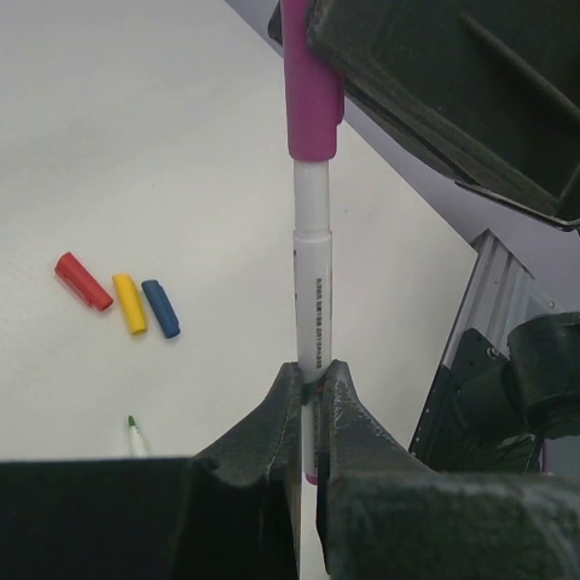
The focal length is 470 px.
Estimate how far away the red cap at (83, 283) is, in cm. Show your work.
Physical size ≈ 4.3 cm
Edges: (58, 258), (108, 308)
Size in the image = √((108 - 58)² + (308 - 258)²) = 71 px
Depth = focal length × physical size / size in the image = 470 × 4.3 / 71 = 28.5 cm
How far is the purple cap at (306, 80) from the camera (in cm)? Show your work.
Physical size ≈ 1.2 cm
Edges: (285, 82), (341, 79)
Size in the image = √((341 - 285)² + (82 - 79)²) = 56 px
Depth = focal length × physical size / size in the image = 470 × 1.2 / 56 = 10.1 cm
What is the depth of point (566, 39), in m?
0.113
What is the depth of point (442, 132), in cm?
10.6
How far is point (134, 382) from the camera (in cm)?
29.2
